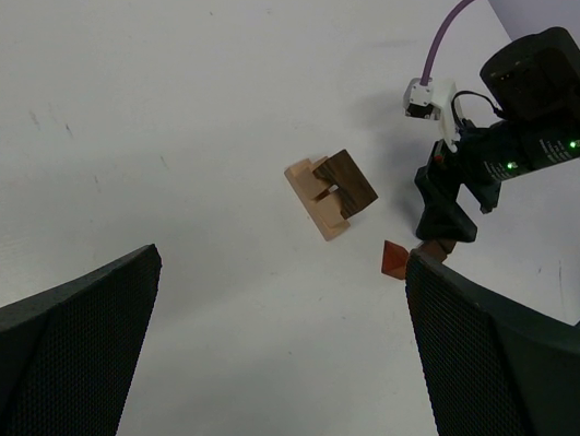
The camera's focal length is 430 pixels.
- depth to point column 525, row 426: 2.8 inches
- point column 546, row 205 or point column 250, row 38 in front: point column 250, row 38
- point column 132, row 296 z-depth: 5.0 inches
- point column 219, row 114 camera range: 18.2 inches
- line length point column 250, row 38 to point column 240, row 129: 5.2 inches
- estimated depth of point column 186, row 47: 18.6 inches
- straight-line distance point column 525, row 426 to point column 219, row 114: 17.1 inches
